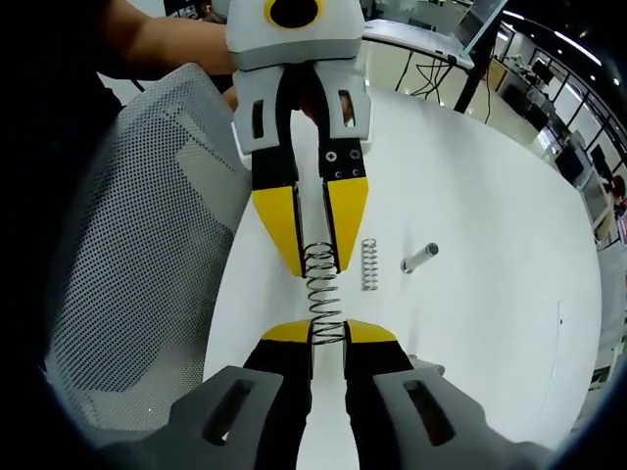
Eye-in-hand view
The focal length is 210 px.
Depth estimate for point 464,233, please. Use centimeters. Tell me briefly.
From where the picture was taken, point 464,233 is about 23 cm away.
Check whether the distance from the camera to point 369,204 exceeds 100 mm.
yes
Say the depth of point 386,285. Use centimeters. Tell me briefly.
The distance from the camera to point 386,285 is 20 cm.
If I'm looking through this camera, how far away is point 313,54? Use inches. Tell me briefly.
In camera coordinates, point 313,54 has a depth of 3 in.
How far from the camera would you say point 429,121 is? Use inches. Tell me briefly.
The camera sees point 429,121 at a depth of 13 in.
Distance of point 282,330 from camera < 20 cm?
yes
